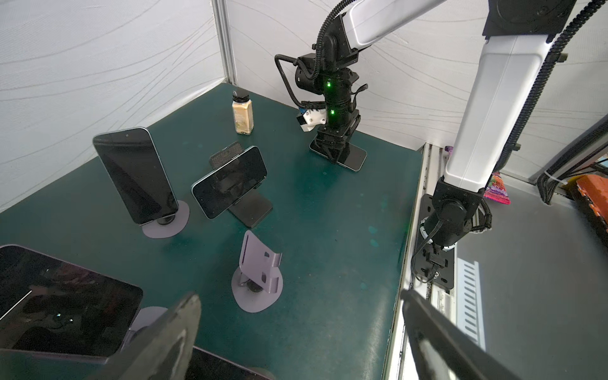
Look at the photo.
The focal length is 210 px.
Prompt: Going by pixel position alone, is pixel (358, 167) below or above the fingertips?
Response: above

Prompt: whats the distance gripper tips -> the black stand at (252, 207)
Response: 37.0cm

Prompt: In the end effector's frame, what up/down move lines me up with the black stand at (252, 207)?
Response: down: 15.9cm

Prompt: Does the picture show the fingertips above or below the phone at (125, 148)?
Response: below

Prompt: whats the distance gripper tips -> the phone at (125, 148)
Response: 35.4cm

